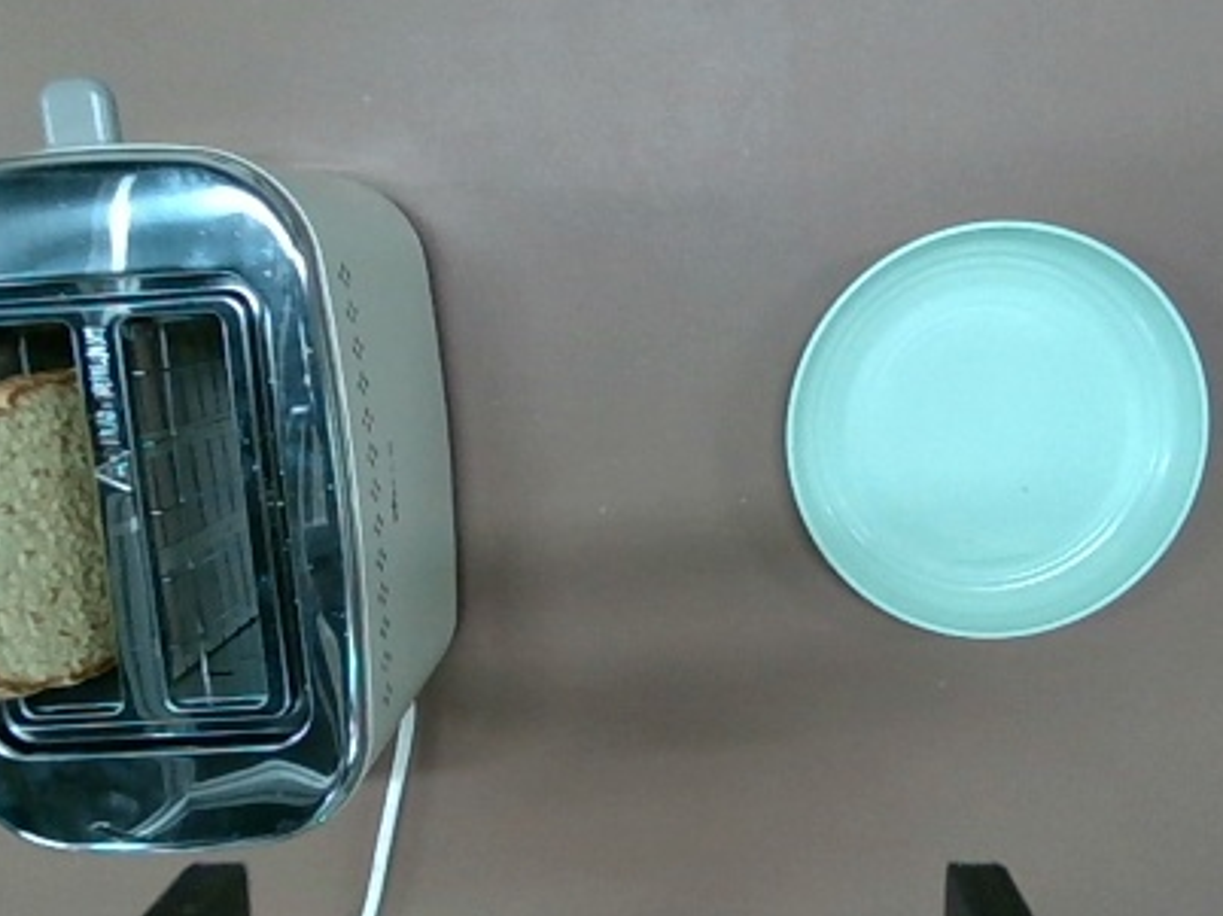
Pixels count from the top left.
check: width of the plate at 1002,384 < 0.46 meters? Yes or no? yes
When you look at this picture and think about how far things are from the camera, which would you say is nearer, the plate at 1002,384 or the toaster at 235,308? Pretty sure it's the toaster.
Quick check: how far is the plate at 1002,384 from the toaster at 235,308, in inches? My estimate is 13.9 inches.
